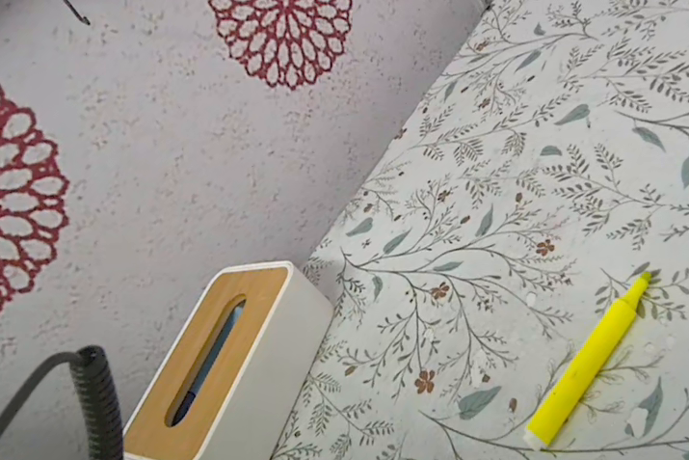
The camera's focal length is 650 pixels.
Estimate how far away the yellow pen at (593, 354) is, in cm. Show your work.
Real size ≈ 12.3 cm
Endpoints: (531, 445), (651, 272)
Size in pixels = √((651 − 531)² + (445 − 272)²) = 211 px
Distance = focal length × real size / size in pixels = 650 × 12.3 / 211 = 37.9 cm
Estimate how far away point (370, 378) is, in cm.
49.9
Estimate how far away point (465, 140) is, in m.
0.627
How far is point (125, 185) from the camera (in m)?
0.622
